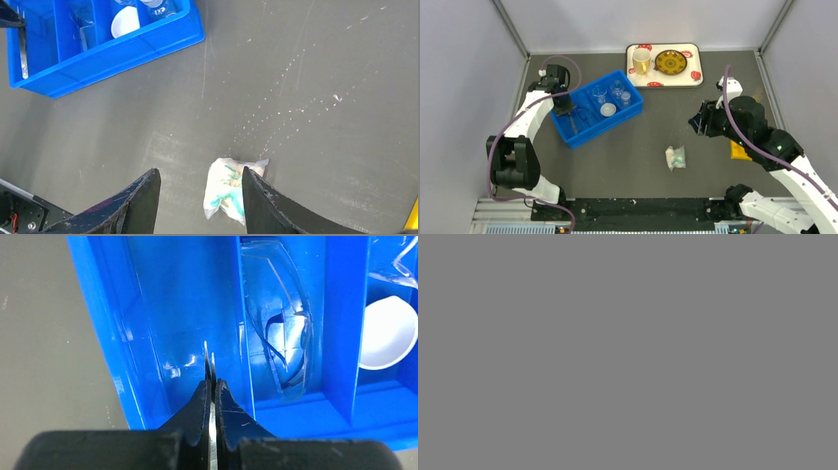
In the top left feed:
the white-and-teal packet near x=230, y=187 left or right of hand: right
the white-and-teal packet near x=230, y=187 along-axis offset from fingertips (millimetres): 107
